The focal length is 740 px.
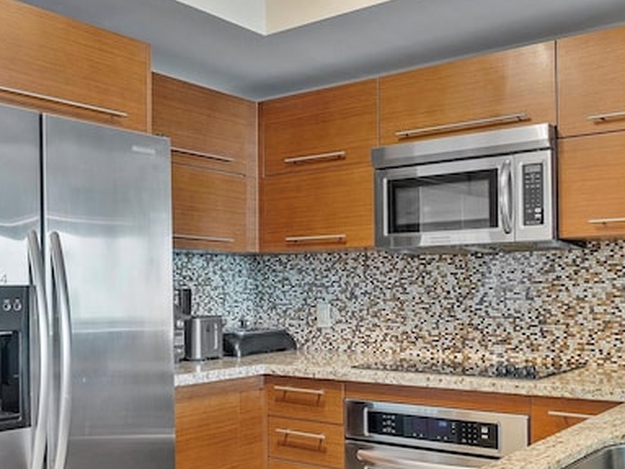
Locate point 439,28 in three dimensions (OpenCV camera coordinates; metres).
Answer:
(0.50, -0.81, 2.96)

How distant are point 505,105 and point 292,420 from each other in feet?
4.97

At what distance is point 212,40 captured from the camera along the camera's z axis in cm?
308

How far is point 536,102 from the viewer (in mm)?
2799

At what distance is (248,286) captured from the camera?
3.92m

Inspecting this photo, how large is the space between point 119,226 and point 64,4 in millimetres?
932

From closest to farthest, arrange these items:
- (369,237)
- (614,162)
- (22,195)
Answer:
(22,195) → (614,162) → (369,237)

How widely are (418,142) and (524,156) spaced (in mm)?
463

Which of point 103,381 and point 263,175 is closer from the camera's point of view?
point 103,381

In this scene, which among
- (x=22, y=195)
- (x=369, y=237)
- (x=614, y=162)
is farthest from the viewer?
(x=369, y=237)

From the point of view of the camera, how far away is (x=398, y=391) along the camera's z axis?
2.77 metres

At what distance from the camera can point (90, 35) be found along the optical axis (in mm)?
2502

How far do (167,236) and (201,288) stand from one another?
1.18 m

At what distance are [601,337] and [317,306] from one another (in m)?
1.39

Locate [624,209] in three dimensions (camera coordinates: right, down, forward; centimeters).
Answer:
(110, -8, 260)

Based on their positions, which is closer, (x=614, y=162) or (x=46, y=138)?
(x=46, y=138)

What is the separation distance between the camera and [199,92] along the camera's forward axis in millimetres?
3284

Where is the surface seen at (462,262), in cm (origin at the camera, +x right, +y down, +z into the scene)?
(67, 13, 330)

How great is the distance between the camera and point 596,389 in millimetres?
2334

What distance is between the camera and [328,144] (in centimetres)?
333

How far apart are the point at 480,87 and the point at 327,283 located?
127 cm

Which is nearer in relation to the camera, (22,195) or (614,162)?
(22,195)

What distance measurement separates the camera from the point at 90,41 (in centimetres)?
250
